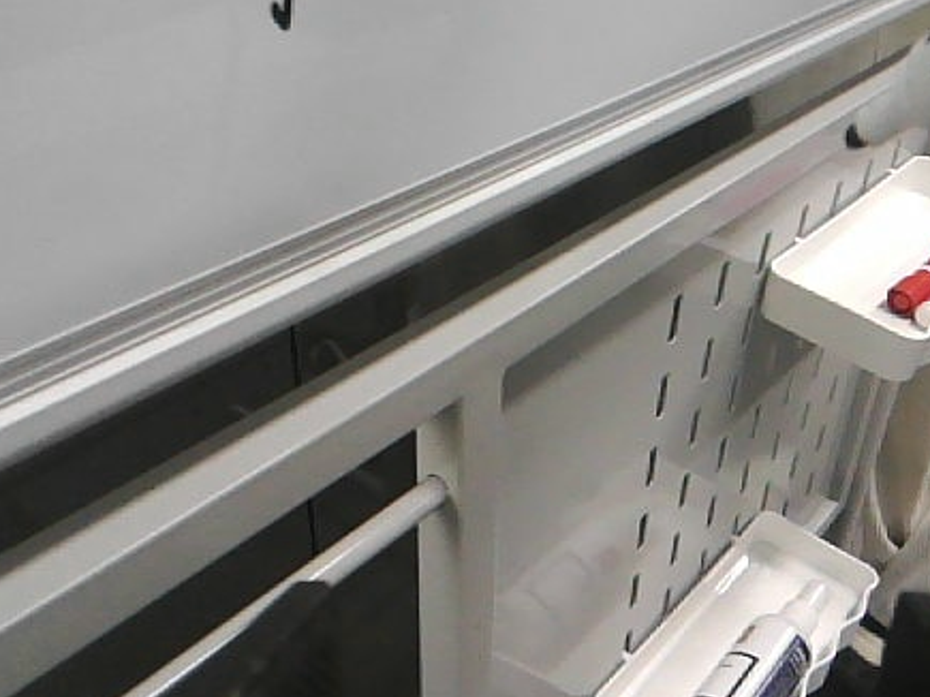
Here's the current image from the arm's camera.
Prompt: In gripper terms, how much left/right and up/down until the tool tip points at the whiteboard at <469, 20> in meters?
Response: Left by 0.033 m, up by 0.059 m.

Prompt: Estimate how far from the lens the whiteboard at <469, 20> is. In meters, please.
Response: About 0.258 m.

